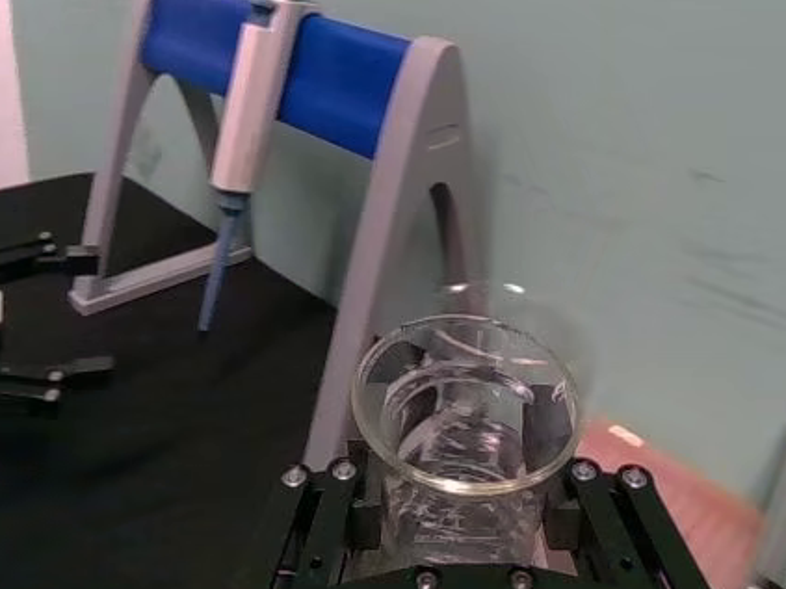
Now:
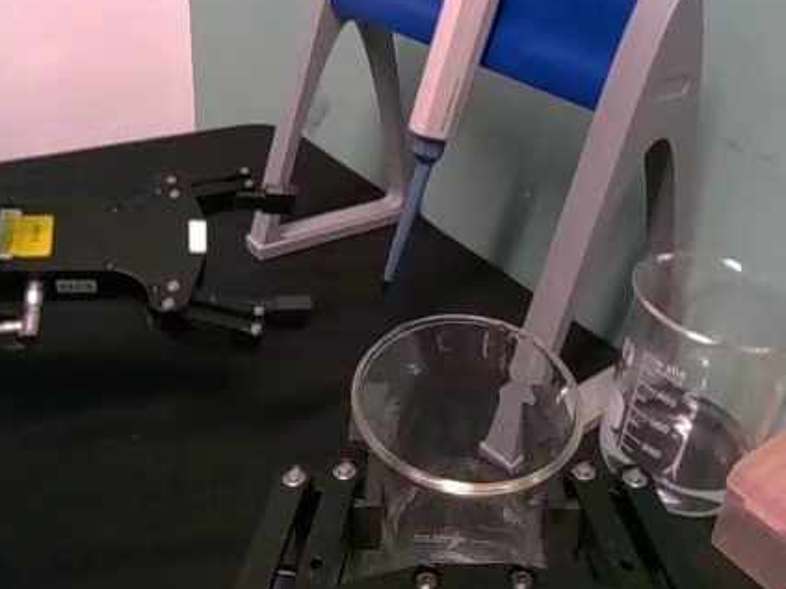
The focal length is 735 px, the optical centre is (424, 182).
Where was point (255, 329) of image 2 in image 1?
[51, 395]
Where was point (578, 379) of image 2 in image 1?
hidden
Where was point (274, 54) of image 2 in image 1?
[102, 102]
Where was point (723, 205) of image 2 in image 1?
[511, 234]
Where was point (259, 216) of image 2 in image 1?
[73, 275]
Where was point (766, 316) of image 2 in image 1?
[547, 334]
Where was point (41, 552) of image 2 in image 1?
out of view
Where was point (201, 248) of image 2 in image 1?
out of view
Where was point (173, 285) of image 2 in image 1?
out of view
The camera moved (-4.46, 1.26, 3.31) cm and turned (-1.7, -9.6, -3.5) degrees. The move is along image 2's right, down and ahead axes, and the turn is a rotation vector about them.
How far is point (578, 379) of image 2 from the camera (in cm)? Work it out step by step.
In image 1: hidden, so can't triangulate
Estimated depth ≈ 49.9 cm
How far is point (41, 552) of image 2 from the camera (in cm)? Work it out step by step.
In image 1: out of view, so can't triangulate
Estimated depth ≈ 34.1 cm
